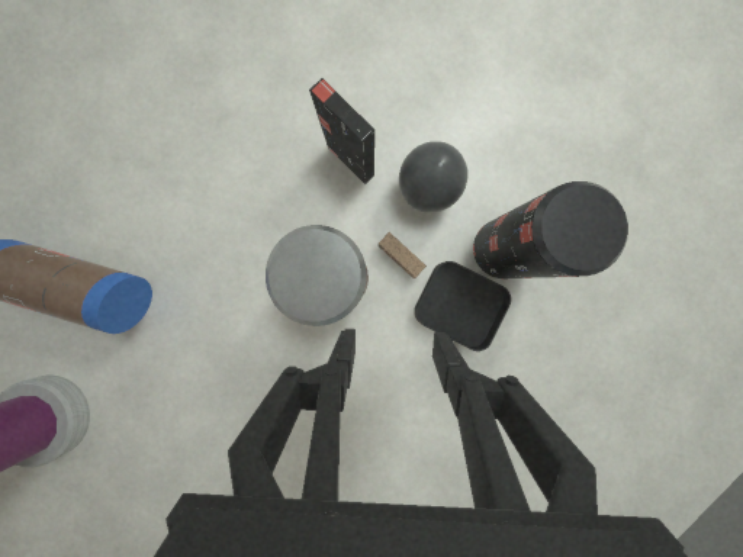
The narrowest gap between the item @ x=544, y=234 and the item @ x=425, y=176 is 0.040 metres.
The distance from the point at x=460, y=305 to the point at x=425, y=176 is 0.143 metres.
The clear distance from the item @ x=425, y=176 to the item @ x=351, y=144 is 0.026 metres.
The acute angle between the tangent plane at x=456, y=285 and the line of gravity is 90 deg.
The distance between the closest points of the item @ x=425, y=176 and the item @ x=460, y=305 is 0.052 metres.
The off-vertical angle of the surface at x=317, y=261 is 90 deg.
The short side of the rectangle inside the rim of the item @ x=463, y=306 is 0.071 metres.
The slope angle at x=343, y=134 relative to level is 89 deg.
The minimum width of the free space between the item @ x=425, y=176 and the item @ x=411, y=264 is 0.034 metres.
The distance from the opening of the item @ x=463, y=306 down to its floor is 0.014 metres.
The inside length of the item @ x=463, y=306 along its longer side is 0.083 metres.
